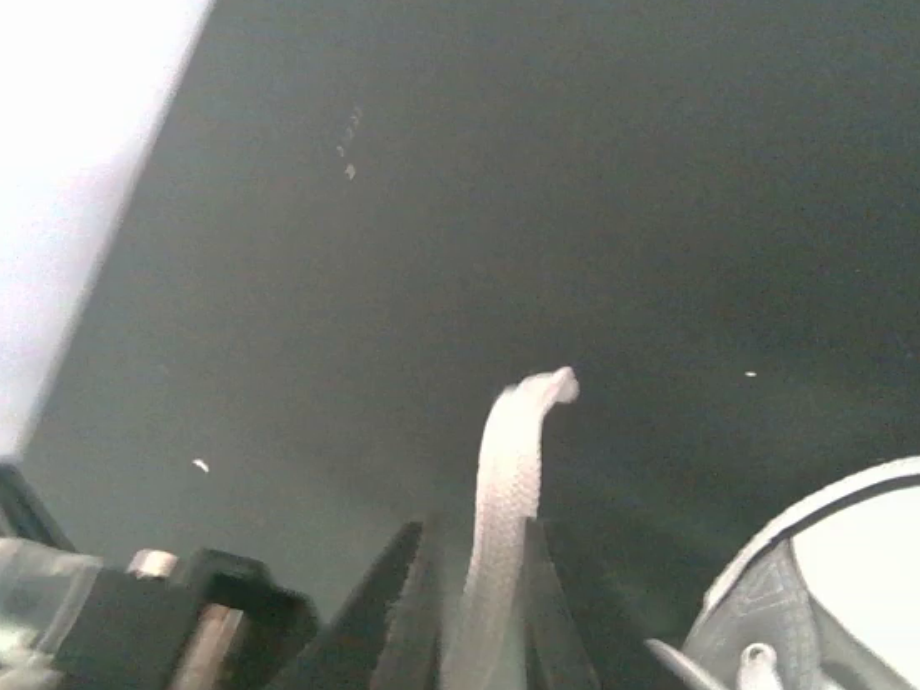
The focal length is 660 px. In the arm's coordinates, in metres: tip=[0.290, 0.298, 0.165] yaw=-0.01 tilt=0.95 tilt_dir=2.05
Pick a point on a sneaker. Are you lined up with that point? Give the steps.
Sneaker: at (857, 610)
Where the gripper would land if it went straight down: (740, 557)
Gap right in the image: about 0.036 m
Gap up in the image: about -0.014 m
Image right, in the arm's axes = (cos(yaw), sin(yaw)) = (cos(-0.01), sin(-0.01)) = (1.000, -0.010)
Image up, in the arm's axes = (-sin(yaw), cos(yaw)) = (0.010, 1.000)
Move = gap right * image right + gap up * image up = 0.036 * (1.000, -0.010) + (-0.014) * (0.010, 1.000) = (0.036, -0.014) m
New position = tip + move = (0.290, 0.298) + (0.036, -0.014) = (0.326, 0.284) m
Distance to move = sqrt(0.036^2 + (-0.014)^2) = 0.039 m
Lined up (within 0.02 m)? 0.039 >= 0.02, so no
